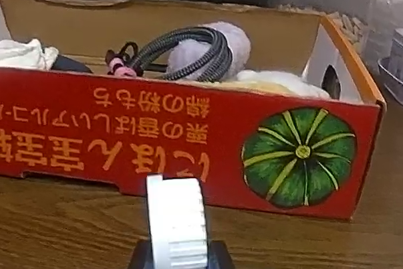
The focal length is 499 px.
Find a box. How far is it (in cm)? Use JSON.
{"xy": [113, 145], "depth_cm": 26.2}
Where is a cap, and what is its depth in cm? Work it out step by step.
Pixel: (177, 234)
Edge pixels: (149, 237), (207, 232)
Size in the image = √((207 − 149)² + (237 − 232)²) = 58 px
True size ≈ 1.5 cm
Distance from the camera = focal length × true size ÷ size in the image = 499 × 1.5 ÷ 58 = 12.9 cm
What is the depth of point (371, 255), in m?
0.239
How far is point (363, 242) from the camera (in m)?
0.249
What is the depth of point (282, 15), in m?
0.437
